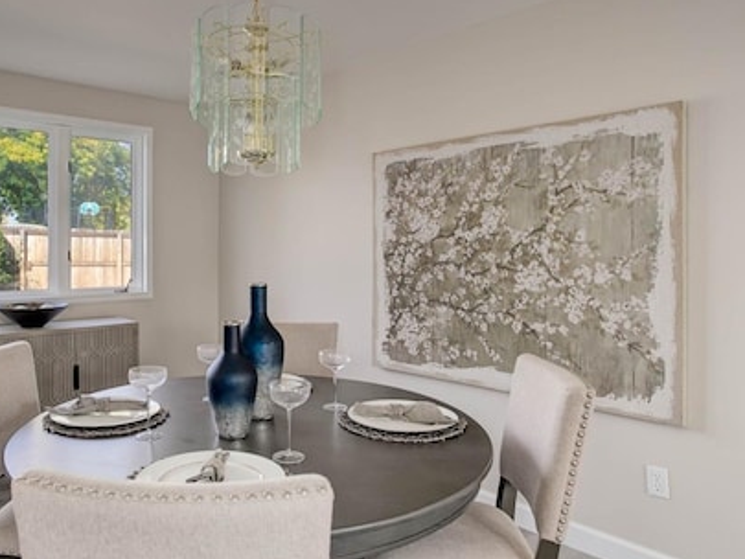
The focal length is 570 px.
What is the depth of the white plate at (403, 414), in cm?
169.8
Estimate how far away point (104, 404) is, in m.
1.714
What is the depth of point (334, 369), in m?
1.904
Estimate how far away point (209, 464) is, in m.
1.315
